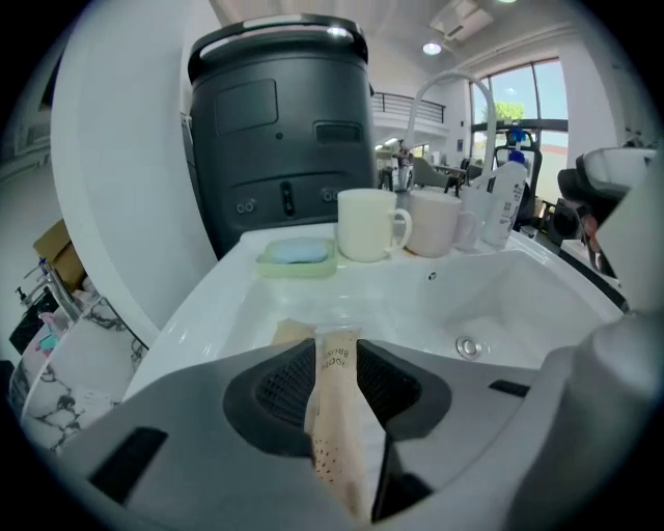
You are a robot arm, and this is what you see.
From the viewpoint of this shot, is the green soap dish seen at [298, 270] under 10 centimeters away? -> No
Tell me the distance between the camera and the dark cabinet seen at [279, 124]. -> 28.5 centimeters
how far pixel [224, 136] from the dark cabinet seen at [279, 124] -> 14.1 centimeters
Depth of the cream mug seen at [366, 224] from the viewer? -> 20.1 centimeters
